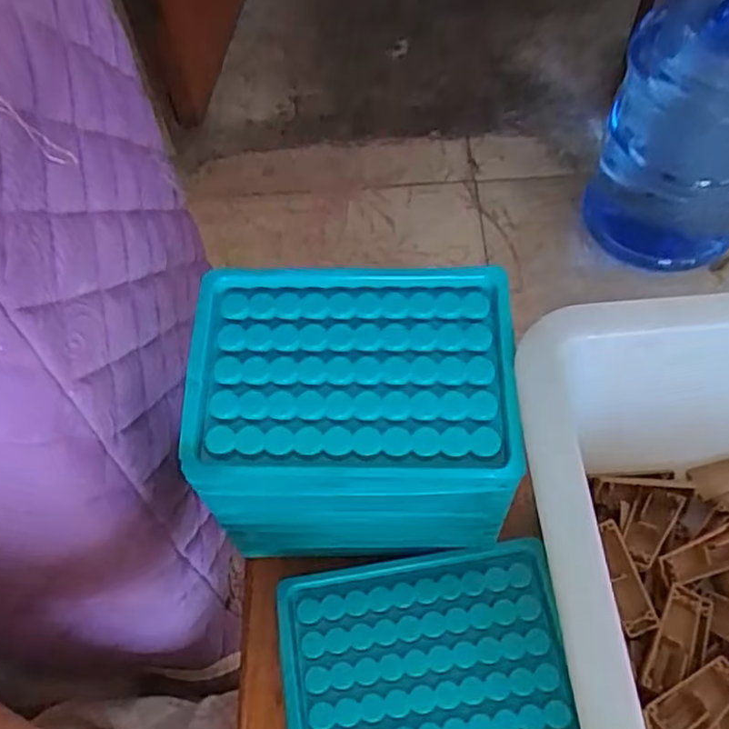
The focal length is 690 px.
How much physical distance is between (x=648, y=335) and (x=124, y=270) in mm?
222

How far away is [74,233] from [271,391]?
9.5 cm

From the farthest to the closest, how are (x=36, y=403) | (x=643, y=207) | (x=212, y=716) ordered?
1. (x=643, y=207)
2. (x=212, y=716)
3. (x=36, y=403)

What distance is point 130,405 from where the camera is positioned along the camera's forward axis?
30.2 centimetres

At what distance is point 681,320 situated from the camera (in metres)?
0.275

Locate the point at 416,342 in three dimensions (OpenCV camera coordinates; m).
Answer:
(0.022, -0.009, 0.285)

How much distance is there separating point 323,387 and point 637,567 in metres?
0.172

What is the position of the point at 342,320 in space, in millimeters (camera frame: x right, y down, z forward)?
(-10, -18, 291)

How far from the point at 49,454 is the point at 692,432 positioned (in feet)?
0.947

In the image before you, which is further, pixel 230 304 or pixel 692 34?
pixel 692 34

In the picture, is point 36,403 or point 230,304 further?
point 230,304

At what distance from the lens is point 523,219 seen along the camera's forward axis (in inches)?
46.07

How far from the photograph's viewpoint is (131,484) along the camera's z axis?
1.004ft

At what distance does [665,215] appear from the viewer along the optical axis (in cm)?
102.2

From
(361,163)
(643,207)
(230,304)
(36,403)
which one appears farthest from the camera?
(361,163)

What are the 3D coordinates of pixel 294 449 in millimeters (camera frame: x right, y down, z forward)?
(-28, 33, 265)

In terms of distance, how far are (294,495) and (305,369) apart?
5.2cm

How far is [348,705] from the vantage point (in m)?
0.304

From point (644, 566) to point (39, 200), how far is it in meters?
0.294

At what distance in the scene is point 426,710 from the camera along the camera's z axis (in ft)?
0.988

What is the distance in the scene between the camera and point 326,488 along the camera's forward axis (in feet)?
0.884

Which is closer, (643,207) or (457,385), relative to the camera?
(457,385)

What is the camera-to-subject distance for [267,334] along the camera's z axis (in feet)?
0.948
